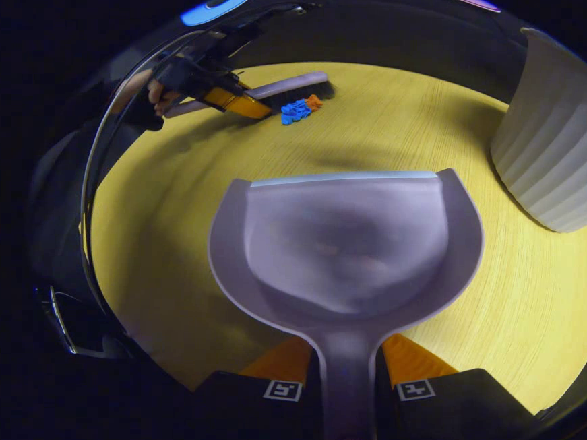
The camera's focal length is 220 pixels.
> Depth to the spot at pixel (464, 93), please. No need to be exact.
About 237 mm.
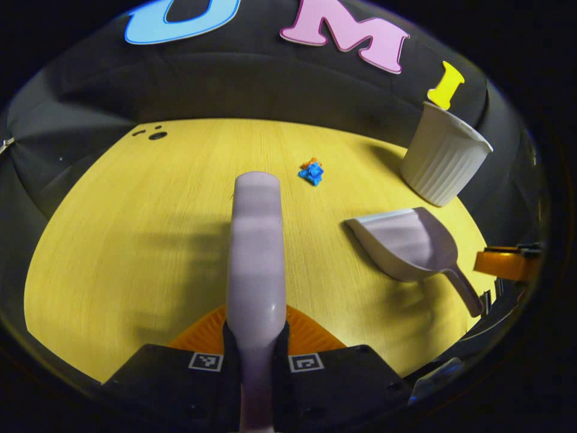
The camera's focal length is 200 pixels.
> Depth to the broom handle seen at (255, 252), please. No need to be exact.
About 114 mm.
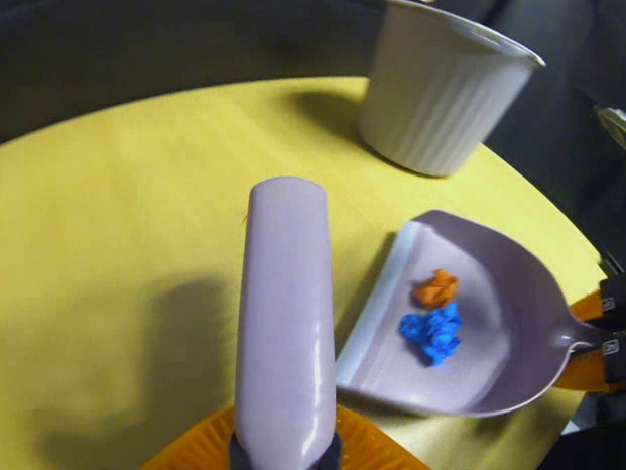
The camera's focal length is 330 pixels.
> Depth to the broom seen at (283, 316), please. No need to be exact.
About 112 mm.
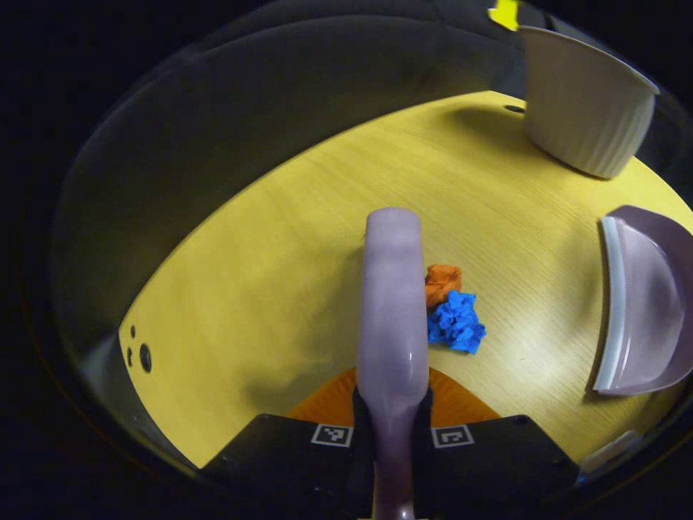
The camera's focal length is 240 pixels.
> Depth to the crumpled orange paper ball seen at (442, 281), please. No need to be exact.
About 148 mm.
